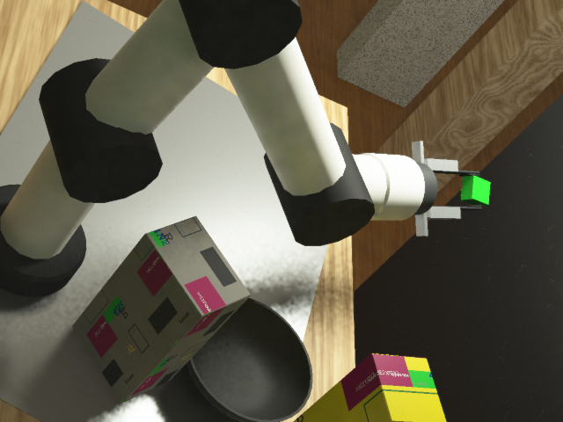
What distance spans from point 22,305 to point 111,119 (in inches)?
9.82

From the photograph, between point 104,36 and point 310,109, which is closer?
point 310,109

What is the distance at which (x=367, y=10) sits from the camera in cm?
363.7

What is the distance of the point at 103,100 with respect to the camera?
1.053m

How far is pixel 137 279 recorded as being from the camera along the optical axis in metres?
1.128

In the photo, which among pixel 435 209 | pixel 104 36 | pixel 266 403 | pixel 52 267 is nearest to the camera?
pixel 52 267

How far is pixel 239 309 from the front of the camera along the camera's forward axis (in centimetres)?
131.0

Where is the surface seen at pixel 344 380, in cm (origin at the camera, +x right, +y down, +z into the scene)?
(6.1, 16.5, 117.8)

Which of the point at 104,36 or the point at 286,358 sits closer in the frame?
the point at 286,358

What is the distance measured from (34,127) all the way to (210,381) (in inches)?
13.66

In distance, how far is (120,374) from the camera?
118.1cm

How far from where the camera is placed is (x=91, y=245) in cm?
129.0

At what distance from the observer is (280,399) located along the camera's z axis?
4.215 feet

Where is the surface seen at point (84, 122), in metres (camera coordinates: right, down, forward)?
(-0.172, -0.077, 1.062)

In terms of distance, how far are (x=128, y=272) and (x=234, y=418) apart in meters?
0.196

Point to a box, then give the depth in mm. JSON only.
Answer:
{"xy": [159, 308], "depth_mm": 1117}

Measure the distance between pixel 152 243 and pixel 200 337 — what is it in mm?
110

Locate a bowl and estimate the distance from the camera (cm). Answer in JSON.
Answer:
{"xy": [254, 367], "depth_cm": 130.5}

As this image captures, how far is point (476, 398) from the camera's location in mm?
1591
